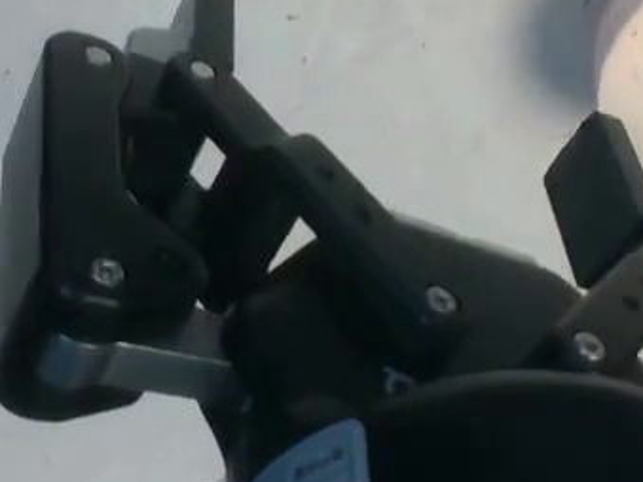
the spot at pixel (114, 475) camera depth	73.5 centimeters
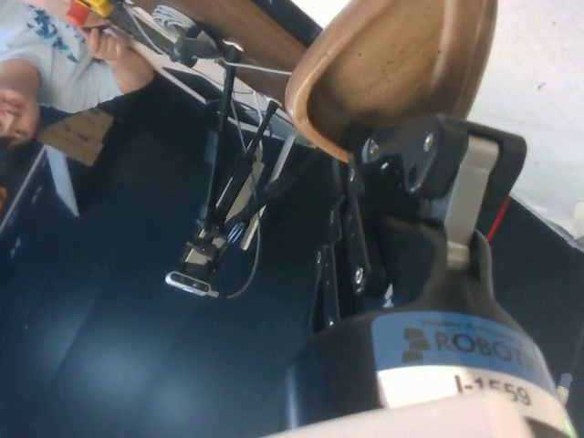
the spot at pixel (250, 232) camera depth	158.5 centimeters
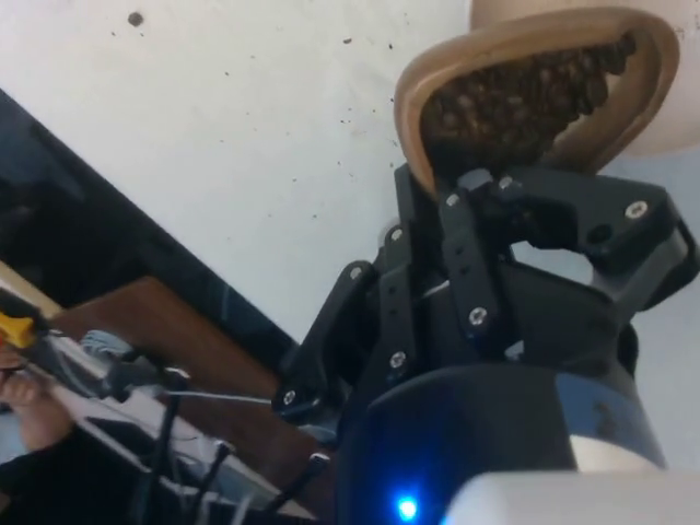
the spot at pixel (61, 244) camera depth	120.2 centimeters
